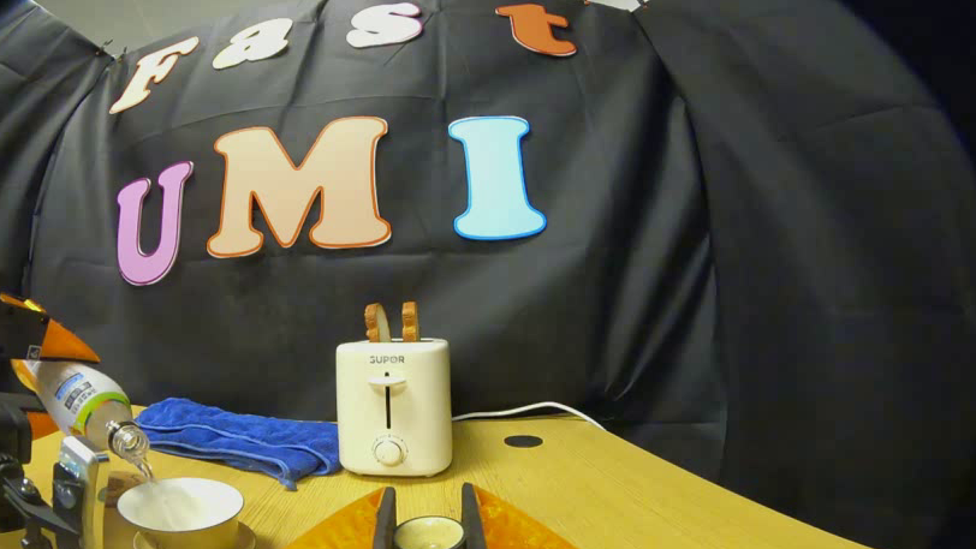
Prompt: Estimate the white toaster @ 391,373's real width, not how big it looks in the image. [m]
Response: The white toaster @ 391,373: about 0.132m.

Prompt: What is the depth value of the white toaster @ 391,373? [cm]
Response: That's 41.7cm.

